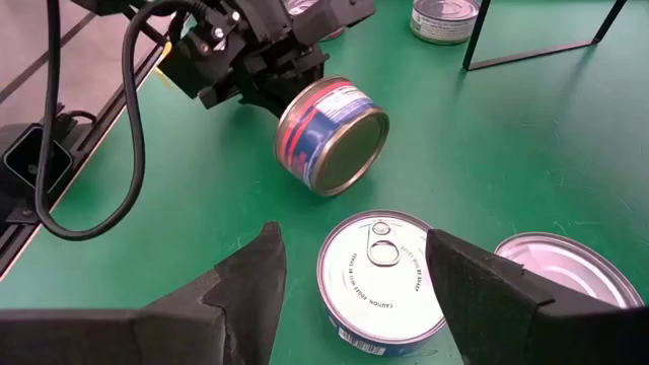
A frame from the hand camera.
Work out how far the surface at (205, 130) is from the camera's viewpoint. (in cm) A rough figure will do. I'd say 33cm.
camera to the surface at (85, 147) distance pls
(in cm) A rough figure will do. The camera is 32cm from the surface at (85, 147).
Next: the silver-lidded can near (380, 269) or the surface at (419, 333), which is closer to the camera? Looks like the surface at (419, 333).
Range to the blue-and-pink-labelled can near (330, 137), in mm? Somewhere near 209mm.
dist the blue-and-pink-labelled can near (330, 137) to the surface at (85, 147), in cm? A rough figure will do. They're about 26cm apart.
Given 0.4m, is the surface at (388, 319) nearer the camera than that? Yes.
